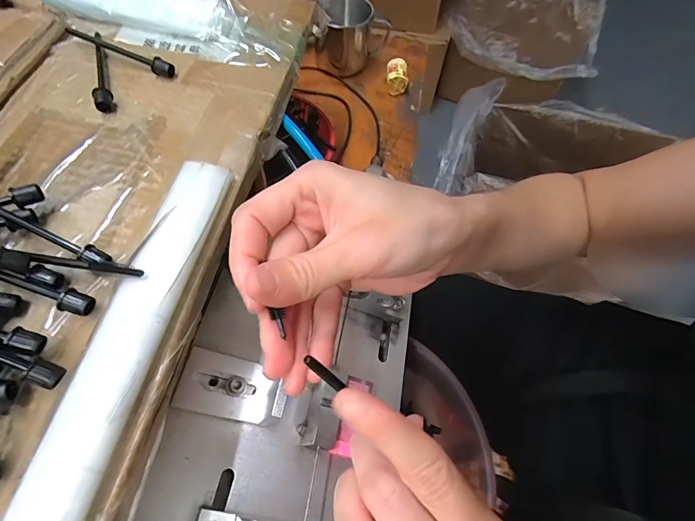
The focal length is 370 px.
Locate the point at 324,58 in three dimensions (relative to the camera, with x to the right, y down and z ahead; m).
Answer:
(-0.030, -0.263, 0.486)

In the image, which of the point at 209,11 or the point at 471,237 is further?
the point at 209,11

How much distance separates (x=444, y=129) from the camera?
4.973 feet

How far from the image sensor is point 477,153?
3.494 feet

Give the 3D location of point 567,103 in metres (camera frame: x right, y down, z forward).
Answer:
(0.517, -0.368, 0.875)

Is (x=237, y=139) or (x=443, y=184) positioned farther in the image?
(x=443, y=184)

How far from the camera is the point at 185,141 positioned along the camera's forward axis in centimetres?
22.8

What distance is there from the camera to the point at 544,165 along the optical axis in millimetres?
1053

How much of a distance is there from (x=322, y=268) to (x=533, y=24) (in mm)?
1409

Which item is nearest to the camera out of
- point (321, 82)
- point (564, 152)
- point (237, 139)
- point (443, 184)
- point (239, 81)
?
point (237, 139)

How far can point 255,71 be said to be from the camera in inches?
10.50

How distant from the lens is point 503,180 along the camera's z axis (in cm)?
77.5

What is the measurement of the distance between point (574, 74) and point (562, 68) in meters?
0.045

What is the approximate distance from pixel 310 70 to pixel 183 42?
0.790 ft

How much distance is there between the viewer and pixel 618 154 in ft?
3.059

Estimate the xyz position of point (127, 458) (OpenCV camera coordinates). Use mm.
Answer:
(-89, 81, 152)

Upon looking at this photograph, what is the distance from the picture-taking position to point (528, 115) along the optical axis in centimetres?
89.7

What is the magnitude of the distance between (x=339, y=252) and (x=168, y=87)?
7.43 inches

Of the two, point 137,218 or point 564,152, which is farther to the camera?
point 564,152

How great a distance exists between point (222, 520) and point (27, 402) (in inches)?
4.56

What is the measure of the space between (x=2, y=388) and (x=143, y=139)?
147 mm

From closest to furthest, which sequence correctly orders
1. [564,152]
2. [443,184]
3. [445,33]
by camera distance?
[443,184], [564,152], [445,33]

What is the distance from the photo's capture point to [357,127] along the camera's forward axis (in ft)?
1.462
